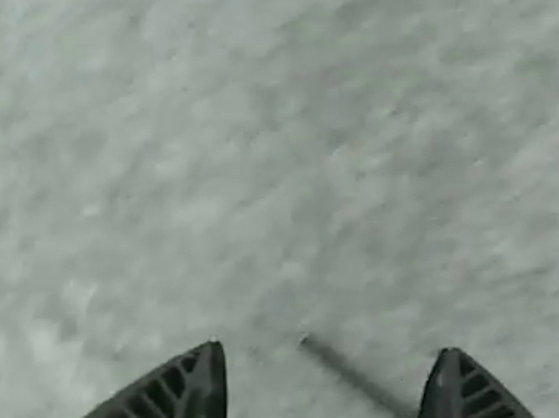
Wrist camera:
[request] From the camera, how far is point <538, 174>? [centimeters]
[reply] About 24.9 centimeters from the camera.
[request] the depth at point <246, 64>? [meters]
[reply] It's roughly 0.262 meters from the lens.
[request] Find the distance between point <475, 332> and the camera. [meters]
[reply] I'd estimate 0.242 meters.
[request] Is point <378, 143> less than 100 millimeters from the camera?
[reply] No.
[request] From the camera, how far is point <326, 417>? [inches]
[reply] I'd say 9.5 inches.
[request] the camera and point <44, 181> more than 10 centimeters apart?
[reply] Yes.
